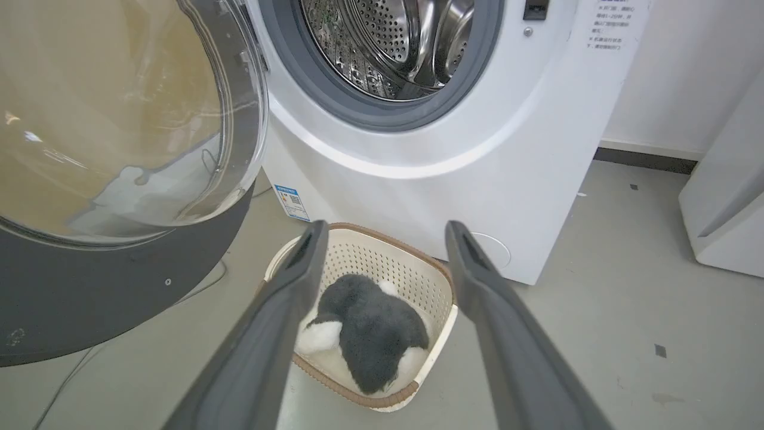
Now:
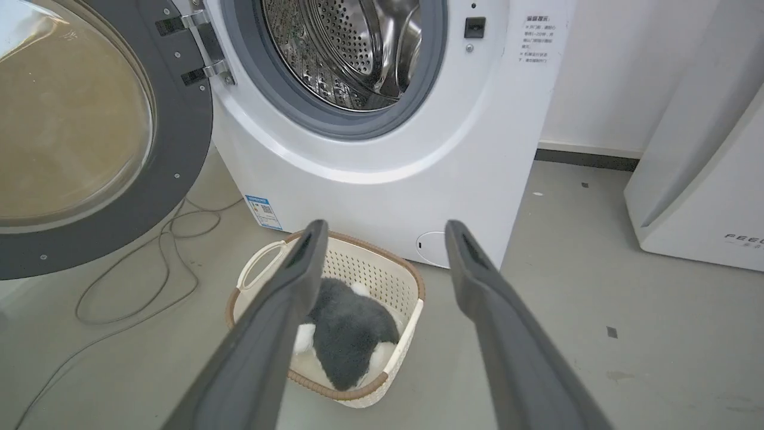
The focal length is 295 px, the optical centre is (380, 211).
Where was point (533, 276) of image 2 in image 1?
[574, 284]
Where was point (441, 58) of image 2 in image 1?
[494, 42]
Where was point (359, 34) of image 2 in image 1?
[395, 19]
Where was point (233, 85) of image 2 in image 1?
[266, 70]
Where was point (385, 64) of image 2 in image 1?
[422, 51]
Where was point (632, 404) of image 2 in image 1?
out of view
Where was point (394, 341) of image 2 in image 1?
[424, 347]
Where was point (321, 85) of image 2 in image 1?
[354, 72]
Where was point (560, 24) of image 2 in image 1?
[641, 5]
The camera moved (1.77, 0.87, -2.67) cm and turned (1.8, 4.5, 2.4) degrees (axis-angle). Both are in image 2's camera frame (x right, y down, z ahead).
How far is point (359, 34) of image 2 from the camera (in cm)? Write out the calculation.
Match in image 1: (395, 19)
Lens distortion: small
Corrected for the turn = (395, 19) rotated by (-1.8, -4.5, -2.4) degrees = (364, 32)
Disparity in x = 364 - 359 = 5 px, too small to triangulate
Estimated depth ≈ 74.7 cm
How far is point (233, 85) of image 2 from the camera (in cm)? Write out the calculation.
Match in image 1: (266, 70)
Lens distortion: small
Corrected for the turn = (266, 70) rotated by (-1.8, -4.5, -2.4) degrees = (235, 82)
Disparity in y = 82 - 85 = -3 px, too small to triangulate
Estimated depth ≈ 52.0 cm
